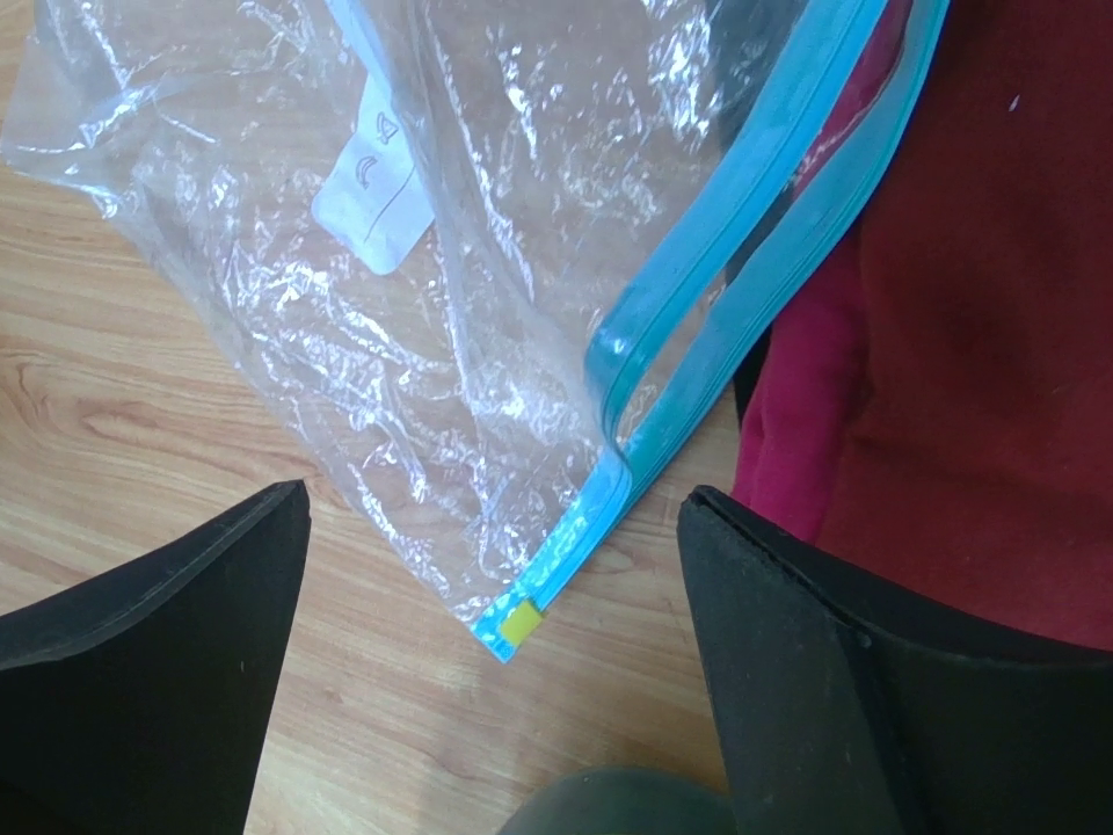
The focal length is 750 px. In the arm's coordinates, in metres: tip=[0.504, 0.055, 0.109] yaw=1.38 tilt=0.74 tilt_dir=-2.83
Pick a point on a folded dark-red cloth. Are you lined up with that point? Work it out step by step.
Folded dark-red cloth: at (1048, 347)
Where the gripper would land if it went straight down: (610, 405)
Gap right in the picture ~ 0.098 m
Gap up in the picture ~ 0.029 m
Picture right, in the arm's axes = (cos(yaw), sin(yaw)) = (cos(1.38), sin(1.38)) = (0.190, 0.982)
Picture up, in the arm's axes = (-sin(yaw), cos(yaw)) = (-0.982, 0.190)
Move = gap right * picture right + gap up * picture up = 0.098 * (0.190, 0.982) + 0.029 * (-0.982, 0.190) = (-0.010, 0.102) m
New position = tip + move = (0.504, 0.055) + (-0.010, 0.102) = (0.494, 0.157) m
Length of the move = sqrt((-0.010)**2 + 0.102**2) = 0.102 m
Lined up (within 0.02 m)? 0.102 >= 0.02, so no
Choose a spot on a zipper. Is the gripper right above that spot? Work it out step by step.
Zipper: at (586, 517)
Where the gripper would land if it went straight down: (610, 405)
Gap right in the picture ~ 0.002 m
Gap up in the picture ~ -0.026 m
Picture right, in the arm's axes = (cos(yaw), sin(yaw)) = (cos(1.38), sin(1.38)) = (0.190, 0.982)
Picture up, in the arm's axes = (-sin(yaw), cos(yaw)) = (-0.982, 0.190)
Move = gap right * picture right + gap up * picture up = 0.002 * (0.190, 0.982) + (-0.026) * (-0.982, 0.190) = (0.026, -0.003) m
New position = tip + move = (0.504, 0.055) + (0.026, -0.003) = (0.530, 0.052) m
Length of the move = sqrt(0.026**2 + (-0.003)**2) = 0.026 m
Lined up (within 0.02 m)? 0.026 >= 0.02, so no
